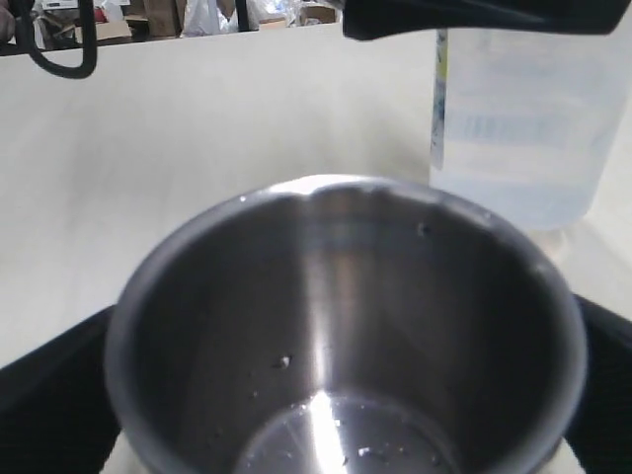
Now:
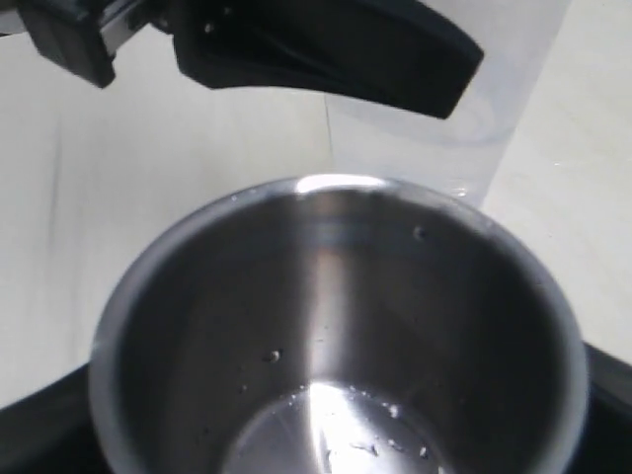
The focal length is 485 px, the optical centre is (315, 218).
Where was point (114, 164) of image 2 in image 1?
[233, 152]
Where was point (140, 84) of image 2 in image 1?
[256, 89]
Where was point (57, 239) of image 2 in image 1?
[178, 213]
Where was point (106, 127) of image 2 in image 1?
[223, 122]
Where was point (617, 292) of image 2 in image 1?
out of view
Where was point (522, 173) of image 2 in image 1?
out of view
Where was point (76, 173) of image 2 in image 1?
[195, 157]
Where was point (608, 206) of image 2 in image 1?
out of view
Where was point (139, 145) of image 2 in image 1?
[258, 138]
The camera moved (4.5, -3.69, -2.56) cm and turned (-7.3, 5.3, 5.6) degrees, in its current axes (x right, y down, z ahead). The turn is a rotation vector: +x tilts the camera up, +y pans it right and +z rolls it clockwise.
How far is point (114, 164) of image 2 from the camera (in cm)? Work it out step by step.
Match in image 1: (233, 152)
Lens distortion: small
With the camera's turn undone = (233, 152) rotated by (7.3, -5.3, -5.6) degrees = (174, 97)
Parallax in y = 97 - 164 = -67 px
Pixels from centre = 97 - 218 = -121 px
Depth = (focal length × move down - pixels from centre × move ahead) / parallax = (485 × (-3.69) - (-121) × (-2.56)) / (-67) = (-1789.65 - 309.76) / (-67) = -2099.41 / (-67) = 31.3 cm
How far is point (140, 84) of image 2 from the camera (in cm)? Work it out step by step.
Match in image 1: (256, 89)
Lens distortion: small
With the camera's turn undone = (256, 89) rotated by (7.3, -5.3, -5.6) degrees = (190, 26)
Parallax in y = 26 - 84 = -58 px
Pixels from centre = 26 - 218 = -192 px
Depth = (focal length × move down - pixels from centre × move ahead) / parallax = (485 × (-3.69) - (-192) × (-2.56)) / (-58) = (-1789.65 - 491.52) / (-58) = -2281.17 / (-58) = 39.3 cm
